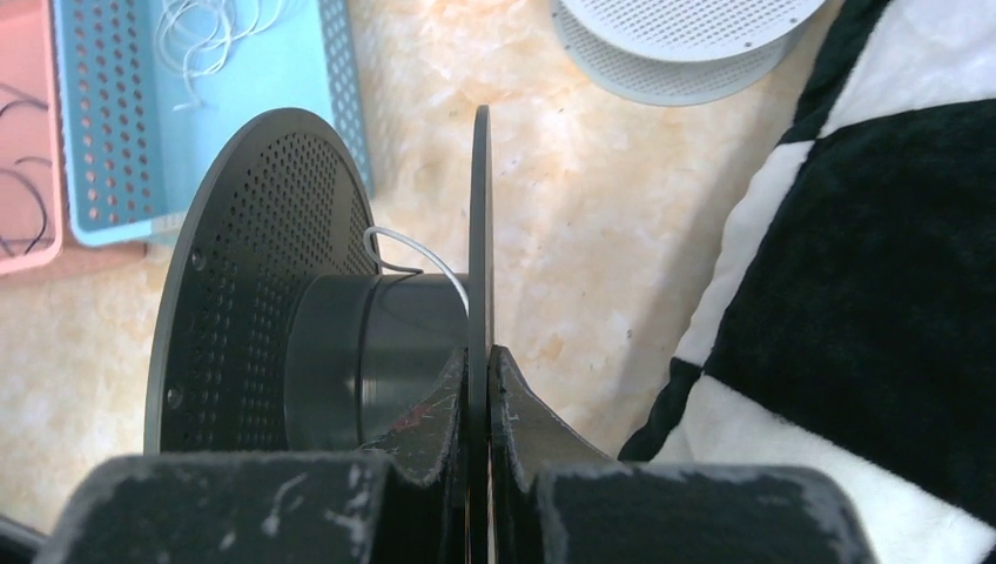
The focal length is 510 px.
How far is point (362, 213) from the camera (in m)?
0.21
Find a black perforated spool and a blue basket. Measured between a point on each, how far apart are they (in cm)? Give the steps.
Black perforated spool: pixel (278, 217), depth ≈ 15.1 cm
Blue basket: pixel (143, 147), depth ≈ 43.5 cm
Gap across the image ≈ 26.1 cm
Depth gap = 43.5 - 15.1 = 28.4 cm
Distance = √(gap across the image² + depth gap²) = √(26.1² + 28.4²) = 38.6 cm
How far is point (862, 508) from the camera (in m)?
0.18
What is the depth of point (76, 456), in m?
0.44
